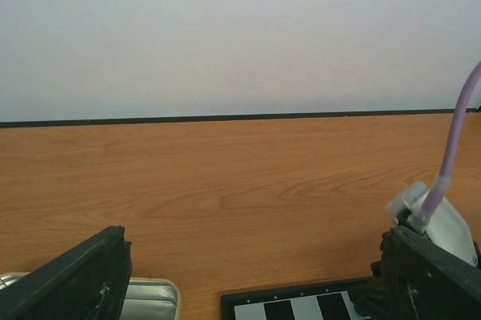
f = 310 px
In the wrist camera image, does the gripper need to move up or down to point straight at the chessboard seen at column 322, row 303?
The answer is down.
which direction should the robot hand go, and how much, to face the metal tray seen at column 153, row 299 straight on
Jog 0.114 meters to the left and 0.241 meters down.
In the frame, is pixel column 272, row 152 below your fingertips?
No.
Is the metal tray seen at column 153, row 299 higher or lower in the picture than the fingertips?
The metal tray seen at column 153, row 299 is lower in the picture.
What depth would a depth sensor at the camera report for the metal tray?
Looks like 0.345 meters.
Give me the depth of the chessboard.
0.354 meters or so.
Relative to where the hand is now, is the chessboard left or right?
Right.
